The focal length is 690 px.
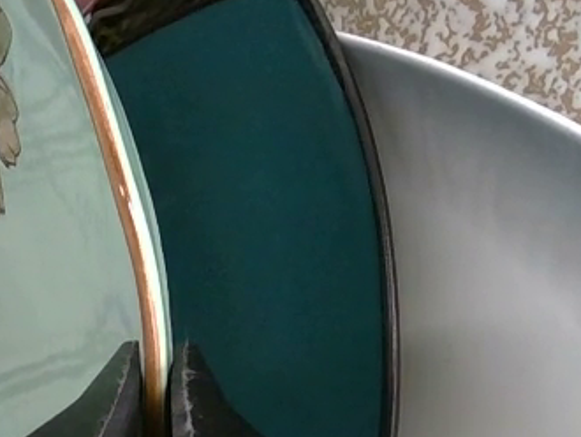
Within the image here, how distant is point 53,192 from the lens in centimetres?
17.5

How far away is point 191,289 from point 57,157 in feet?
0.221

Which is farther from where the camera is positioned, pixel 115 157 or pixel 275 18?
pixel 275 18

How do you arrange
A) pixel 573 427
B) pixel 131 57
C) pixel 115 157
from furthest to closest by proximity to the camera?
1. pixel 131 57
2. pixel 573 427
3. pixel 115 157

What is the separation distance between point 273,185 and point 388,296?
48mm

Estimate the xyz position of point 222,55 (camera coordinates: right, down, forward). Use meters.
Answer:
(-0.022, -0.051, 0.223)

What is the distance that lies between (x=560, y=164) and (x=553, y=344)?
44mm

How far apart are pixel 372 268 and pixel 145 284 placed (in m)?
0.072

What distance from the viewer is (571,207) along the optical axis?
0.532 ft

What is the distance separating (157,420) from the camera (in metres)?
0.127

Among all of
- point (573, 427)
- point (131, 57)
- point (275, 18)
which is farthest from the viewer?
point (131, 57)

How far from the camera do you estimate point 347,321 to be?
0.184 meters

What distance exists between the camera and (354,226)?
0.614ft

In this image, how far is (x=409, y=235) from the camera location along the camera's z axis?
20.4cm

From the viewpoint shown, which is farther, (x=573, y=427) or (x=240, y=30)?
(x=240, y=30)

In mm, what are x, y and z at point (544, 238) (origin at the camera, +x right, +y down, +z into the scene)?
(59, 5, 173)

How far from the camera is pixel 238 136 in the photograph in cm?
21.4

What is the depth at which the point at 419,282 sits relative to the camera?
200mm

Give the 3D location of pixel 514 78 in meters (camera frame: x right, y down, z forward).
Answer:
(0.070, -0.044, 0.235)

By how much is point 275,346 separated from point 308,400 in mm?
18

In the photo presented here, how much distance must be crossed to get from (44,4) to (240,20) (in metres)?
0.080

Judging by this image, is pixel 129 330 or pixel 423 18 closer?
pixel 129 330

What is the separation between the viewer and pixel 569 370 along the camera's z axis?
0.170m
